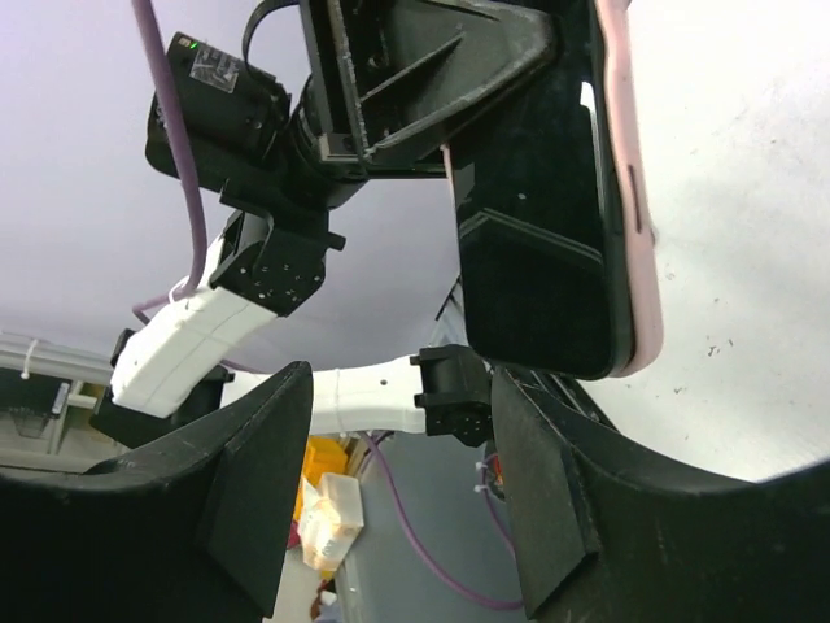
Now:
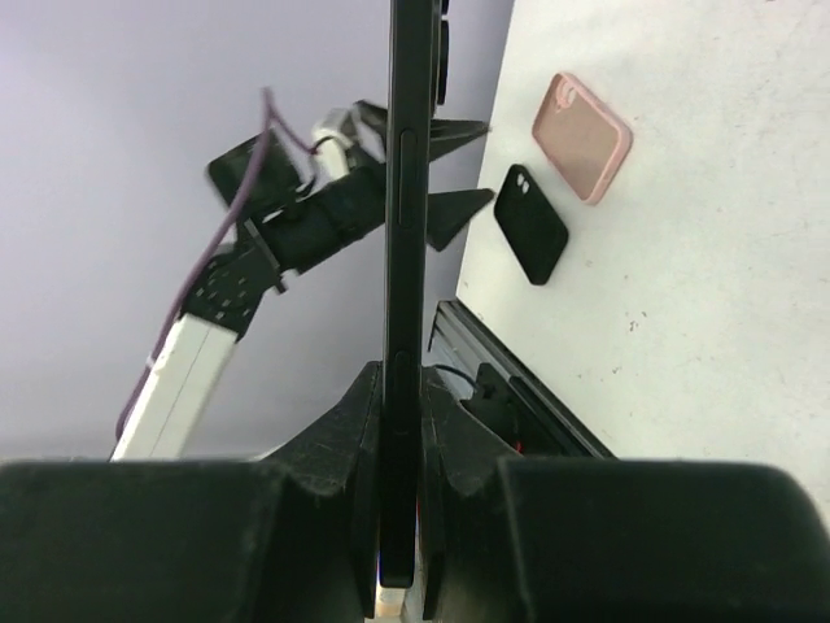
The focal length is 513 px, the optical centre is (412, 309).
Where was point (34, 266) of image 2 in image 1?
[46, 116]
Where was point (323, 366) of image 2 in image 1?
[327, 308]
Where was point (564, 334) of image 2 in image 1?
hidden
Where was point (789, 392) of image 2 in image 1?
out of view
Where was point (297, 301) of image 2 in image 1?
hidden
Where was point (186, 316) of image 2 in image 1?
moved
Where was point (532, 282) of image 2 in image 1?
hidden
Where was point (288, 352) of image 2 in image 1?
hidden
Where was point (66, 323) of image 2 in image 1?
[67, 191]
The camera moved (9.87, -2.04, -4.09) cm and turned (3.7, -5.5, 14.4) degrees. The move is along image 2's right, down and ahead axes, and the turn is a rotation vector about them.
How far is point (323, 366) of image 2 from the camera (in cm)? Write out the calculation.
Match in image 1: (327, 308)
Lens distortion: small
Corrected for the turn = (327, 308) rotated by (-3.7, 5.5, -14.4) degrees = (383, 356)
Disparity in x = 383 - 323 = 60 px
Pixels from centre = 383 - 412 = -29 px
Depth = (focal length * move right - pixels from centre * move ahead) / disparity = (513 * 9.87 - (-29) * (-4.09)) / 60 = (5063.31 - 118.61) / 60 = 4944.7 / 60 = 82.4 cm
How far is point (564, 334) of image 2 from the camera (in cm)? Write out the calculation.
Match in image 1: hidden, so can't triangulate
Depth ~ 50.9 cm
